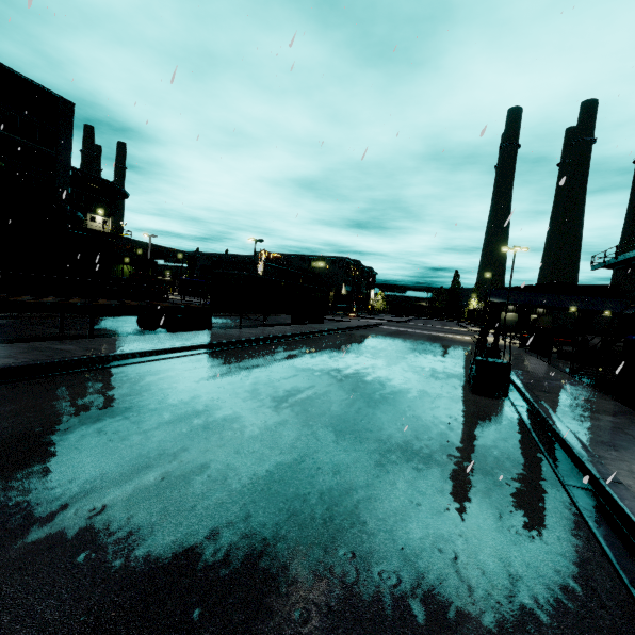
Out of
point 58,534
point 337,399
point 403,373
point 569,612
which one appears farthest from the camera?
point 403,373

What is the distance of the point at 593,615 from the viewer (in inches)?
117

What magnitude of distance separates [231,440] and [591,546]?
5009 millimetres

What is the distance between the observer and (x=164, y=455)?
496 centimetres

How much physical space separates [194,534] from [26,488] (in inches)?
84.7

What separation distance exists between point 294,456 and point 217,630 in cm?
292

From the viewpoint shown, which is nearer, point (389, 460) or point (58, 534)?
point (58, 534)

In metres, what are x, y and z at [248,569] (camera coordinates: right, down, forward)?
(-0.63, 2.32, 3.07)

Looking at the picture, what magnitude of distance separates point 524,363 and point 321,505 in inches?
713

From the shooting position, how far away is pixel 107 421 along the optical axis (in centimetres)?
593

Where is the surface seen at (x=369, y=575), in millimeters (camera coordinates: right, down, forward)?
(482, 2436, 3147)

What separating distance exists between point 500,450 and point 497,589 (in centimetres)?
389

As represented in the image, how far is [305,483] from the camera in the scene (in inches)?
182

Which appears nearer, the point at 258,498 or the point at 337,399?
the point at 258,498

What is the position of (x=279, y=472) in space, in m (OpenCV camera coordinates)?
(-0.54, 2.25, 4.84)

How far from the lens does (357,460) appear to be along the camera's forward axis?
5.46 m

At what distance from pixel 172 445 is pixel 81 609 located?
2814mm

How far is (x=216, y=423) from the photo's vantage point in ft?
20.9

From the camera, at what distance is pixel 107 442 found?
5.16 m

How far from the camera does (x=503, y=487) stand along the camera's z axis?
511 centimetres

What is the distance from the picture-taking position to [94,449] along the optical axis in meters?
4.93

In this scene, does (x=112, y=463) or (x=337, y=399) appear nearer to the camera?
(x=112, y=463)

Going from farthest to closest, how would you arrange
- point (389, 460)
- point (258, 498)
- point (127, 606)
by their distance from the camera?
point (389, 460)
point (258, 498)
point (127, 606)
